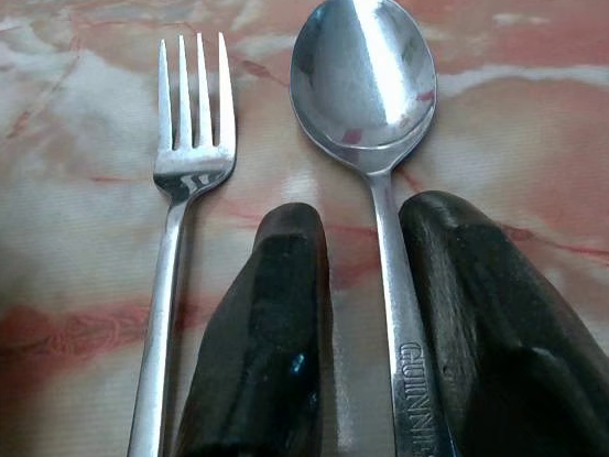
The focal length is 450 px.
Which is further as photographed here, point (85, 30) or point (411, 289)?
point (85, 30)

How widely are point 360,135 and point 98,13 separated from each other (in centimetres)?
14.2

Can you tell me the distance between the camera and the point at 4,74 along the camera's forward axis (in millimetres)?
172

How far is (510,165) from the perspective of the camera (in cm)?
11.7

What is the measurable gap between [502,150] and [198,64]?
3.99 inches

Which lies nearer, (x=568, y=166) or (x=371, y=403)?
(x=371, y=403)

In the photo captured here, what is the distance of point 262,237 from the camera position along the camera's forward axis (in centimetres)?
9.3

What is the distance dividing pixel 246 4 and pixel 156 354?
0.149m

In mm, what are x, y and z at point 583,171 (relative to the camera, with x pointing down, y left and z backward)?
(-15, -73, -114)

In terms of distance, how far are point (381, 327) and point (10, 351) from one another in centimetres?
8.6

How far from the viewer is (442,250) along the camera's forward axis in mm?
77

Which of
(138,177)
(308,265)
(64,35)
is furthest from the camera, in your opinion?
(64,35)

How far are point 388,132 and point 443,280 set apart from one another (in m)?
0.060

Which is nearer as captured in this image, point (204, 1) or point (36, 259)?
point (36, 259)

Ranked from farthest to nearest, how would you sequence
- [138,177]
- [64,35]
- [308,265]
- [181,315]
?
[64,35] > [138,177] > [181,315] > [308,265]

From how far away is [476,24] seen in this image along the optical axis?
0.505 feet

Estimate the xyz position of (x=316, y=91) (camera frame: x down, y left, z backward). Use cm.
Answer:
(-4.0, -0.4, -13.1)

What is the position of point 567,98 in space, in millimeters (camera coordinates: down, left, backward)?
(-38, -78, -129)

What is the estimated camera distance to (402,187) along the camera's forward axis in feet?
0.402

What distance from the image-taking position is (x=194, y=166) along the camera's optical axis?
126mm

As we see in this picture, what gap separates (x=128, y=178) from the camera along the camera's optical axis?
129 mm

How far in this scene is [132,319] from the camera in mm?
104

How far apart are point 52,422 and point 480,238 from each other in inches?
3.61
